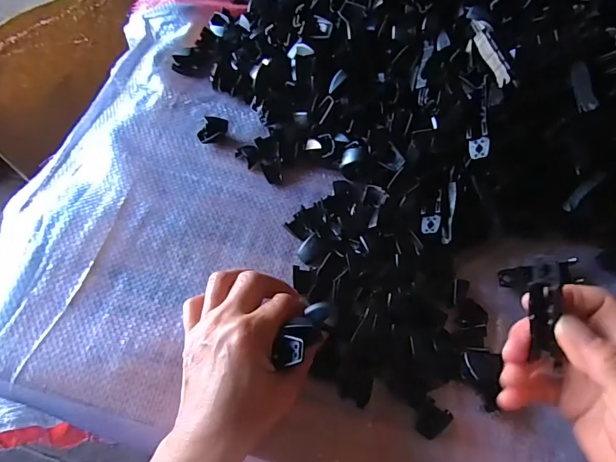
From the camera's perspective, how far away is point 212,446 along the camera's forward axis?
0.238 meters

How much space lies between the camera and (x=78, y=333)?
1.037 ft

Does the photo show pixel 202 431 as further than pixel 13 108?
No

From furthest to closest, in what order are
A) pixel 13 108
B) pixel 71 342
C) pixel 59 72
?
pixel 59 72
pixel 13 108
pixel 71 342

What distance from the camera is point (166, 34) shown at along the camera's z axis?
457mm

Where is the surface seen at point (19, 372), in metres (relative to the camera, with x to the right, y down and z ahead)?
(-0.204, 0.100, 0.303)

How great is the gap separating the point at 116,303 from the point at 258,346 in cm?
13.8

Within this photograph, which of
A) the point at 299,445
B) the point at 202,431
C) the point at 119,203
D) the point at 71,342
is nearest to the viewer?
the point at 202,431

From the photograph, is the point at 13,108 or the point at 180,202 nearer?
the point at 180,202

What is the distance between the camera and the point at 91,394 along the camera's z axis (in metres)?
0.296

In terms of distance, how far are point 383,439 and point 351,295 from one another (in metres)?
0.100

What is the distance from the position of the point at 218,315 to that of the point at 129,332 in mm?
92

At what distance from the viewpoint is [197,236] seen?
0.356 metres

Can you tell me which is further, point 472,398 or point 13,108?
point 13,108

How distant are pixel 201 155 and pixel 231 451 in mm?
252

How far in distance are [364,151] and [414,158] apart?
0.142ft

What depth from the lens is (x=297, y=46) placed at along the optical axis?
0.391 metres

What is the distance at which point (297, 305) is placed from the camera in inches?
11.20

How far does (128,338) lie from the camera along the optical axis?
12.40 inches

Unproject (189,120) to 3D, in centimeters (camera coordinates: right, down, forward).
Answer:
(-11.4, -10.6, 41.1)

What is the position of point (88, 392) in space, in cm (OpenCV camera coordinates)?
(-15.2, 11.2, 29.7)

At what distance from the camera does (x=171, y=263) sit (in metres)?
0.345

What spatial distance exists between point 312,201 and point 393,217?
0.072 metres
